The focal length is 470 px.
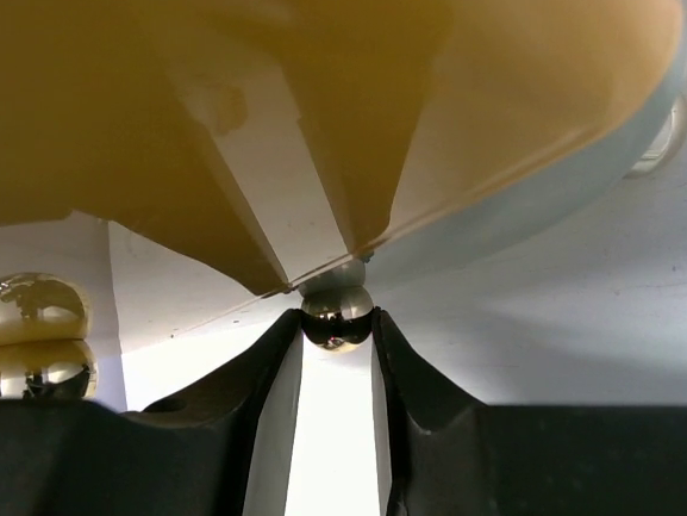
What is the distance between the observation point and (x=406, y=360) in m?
0.100

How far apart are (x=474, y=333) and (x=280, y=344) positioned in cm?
8.9

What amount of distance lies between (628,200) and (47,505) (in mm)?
142

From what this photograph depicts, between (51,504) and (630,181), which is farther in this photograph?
(630,181)

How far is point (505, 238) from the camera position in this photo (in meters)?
0.158

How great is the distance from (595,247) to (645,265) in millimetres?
15

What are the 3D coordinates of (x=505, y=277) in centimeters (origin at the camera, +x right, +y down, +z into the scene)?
(5.7, 0.7, 16.1)

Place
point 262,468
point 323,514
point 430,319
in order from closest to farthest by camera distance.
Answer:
point 262,468, point 430,319, point 323,514

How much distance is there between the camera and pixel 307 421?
0.277 m

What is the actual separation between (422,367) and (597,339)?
71 millimetres

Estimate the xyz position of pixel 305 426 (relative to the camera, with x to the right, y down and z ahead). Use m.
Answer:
(-0.023, 0.101, 0.279)

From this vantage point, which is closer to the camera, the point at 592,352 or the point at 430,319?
the point at 592,352

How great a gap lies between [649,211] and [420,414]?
0.313ft

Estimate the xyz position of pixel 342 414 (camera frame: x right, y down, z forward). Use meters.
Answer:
(-0.001, 0.084, 0.247)

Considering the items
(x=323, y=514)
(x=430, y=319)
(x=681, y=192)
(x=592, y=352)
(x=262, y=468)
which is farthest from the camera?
(x=323, y=514)

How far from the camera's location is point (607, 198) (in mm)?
131

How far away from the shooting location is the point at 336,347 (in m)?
0.140

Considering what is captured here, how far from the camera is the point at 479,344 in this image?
17.1cm

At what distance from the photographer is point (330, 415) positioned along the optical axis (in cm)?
25.6

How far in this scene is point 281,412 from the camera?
101 millimetres

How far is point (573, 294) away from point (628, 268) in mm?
18

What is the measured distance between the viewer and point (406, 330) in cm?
20.3

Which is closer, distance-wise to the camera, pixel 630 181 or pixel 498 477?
pixel 498 477
